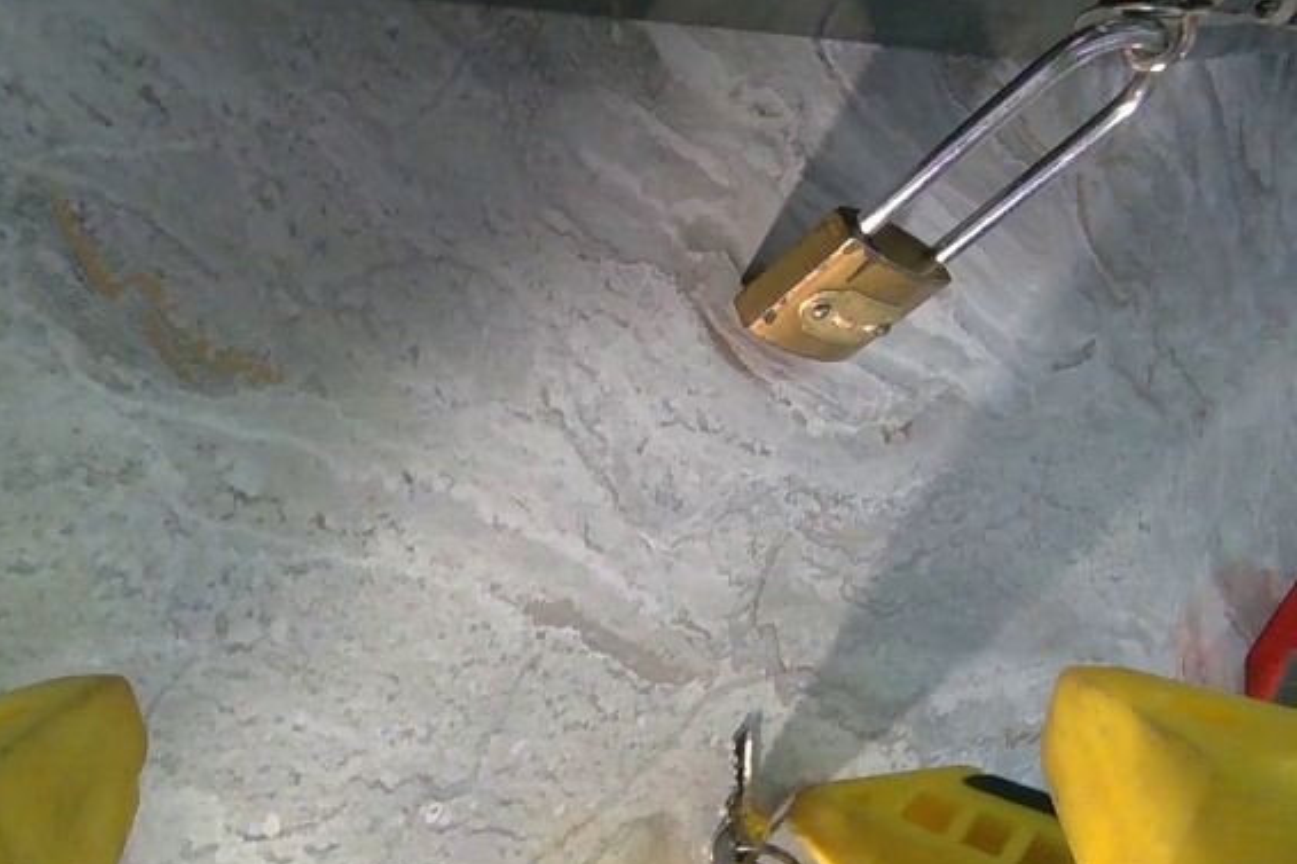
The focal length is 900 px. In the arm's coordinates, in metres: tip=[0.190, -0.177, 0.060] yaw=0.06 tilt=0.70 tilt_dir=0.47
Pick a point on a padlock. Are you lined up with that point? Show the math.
Padlock: at (842, 285)
Spot straight below the gripper: (382, 574)
Gap right in the picture ≈ 0.075 m
Gap up in the picture ≈ 0.041 m
Picture right, in the arm's axes = (cos(yaw), sin(yaw)) = (cos(0.06), sin(0.06)) = (0.998, 0.060)
Picture up, in the arm's axes = (-sin(yaw), cos(yaw)) = (-0.060, 0.998)
Move = gap right * picture right + gap up * picture up = 0.075 * (0.998, 0.060) + 0.041 * (-0.060, 0.998) = (0.072, 0.045) m
Target = tip + move = (0.190, -0.177) + (0.072, 0.045) = (0.262, -0.132) m
Distance to move = sqrt(0.072^2 + 0.045^2) = 0.085 m
Lined up (within 0.02 m)? 0.085 >= 0.02, so no
